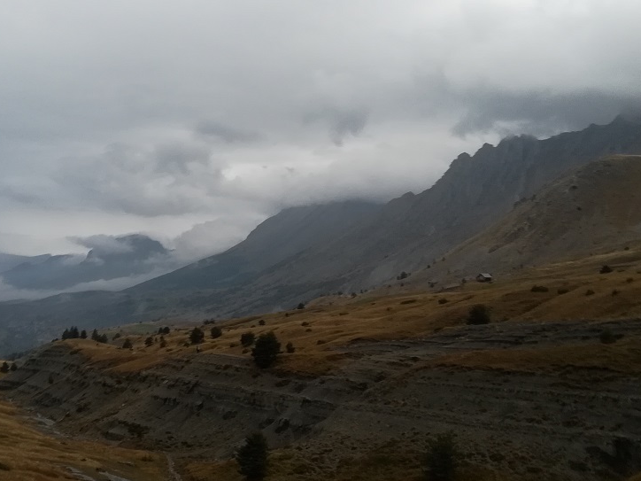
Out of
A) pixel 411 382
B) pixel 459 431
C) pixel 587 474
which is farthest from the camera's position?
pixel 411 382

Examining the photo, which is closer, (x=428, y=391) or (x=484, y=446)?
(x=484, y=446)

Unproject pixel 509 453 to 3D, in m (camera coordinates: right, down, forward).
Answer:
(16.67, 19.20, 61.33)

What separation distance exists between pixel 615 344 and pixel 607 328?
5.08 metres

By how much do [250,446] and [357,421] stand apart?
12692 millimetres

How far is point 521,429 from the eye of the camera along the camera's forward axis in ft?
210

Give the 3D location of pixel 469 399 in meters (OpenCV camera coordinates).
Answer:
(15.39, 16.74, 71.52)

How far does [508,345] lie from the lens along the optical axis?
83.0 metres

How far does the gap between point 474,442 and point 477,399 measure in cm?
721

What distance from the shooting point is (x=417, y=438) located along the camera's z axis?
6857 centimetres

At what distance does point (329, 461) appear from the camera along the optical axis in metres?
69.8

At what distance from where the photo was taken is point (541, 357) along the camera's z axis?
73.0 meters

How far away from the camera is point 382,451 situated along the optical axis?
224 ft

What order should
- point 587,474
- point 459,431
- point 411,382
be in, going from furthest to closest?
1. point 411,382
2. point 459,431
3. point 587,474

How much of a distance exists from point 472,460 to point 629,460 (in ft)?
41.0

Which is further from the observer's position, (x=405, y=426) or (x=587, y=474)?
(x=405, y=426)

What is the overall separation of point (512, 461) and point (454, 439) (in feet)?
21.2

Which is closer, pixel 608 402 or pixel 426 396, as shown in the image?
pixel 608 402

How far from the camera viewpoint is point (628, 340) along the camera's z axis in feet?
239

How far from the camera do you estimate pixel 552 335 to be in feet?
267

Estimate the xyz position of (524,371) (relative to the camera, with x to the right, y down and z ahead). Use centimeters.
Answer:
(2083, 1367, 7134)

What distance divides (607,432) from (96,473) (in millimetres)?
54760

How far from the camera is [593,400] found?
63515mm
